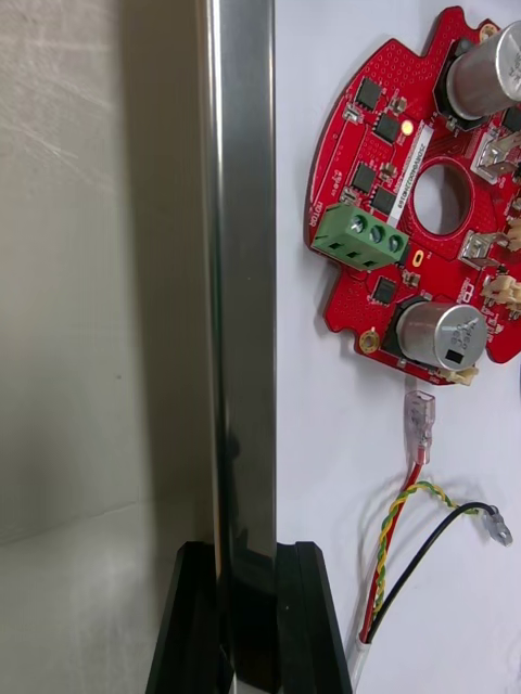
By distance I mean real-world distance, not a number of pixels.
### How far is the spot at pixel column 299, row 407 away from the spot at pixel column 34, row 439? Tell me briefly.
roughly 6.5 cm

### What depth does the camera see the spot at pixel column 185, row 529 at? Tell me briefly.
Maybe 10.8 cm.

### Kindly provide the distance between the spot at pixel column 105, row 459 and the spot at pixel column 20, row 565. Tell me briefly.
approx 2.7 cm

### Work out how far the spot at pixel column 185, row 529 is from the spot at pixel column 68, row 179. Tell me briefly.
8.4 cm

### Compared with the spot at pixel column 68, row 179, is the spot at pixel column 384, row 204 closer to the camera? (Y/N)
N

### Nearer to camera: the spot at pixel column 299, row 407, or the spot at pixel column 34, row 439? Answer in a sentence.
The spot at pixel column 34, row 439 is closer.

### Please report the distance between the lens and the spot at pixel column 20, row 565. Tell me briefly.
Approximately 8.9 cm.

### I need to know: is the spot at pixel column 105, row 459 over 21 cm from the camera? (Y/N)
N

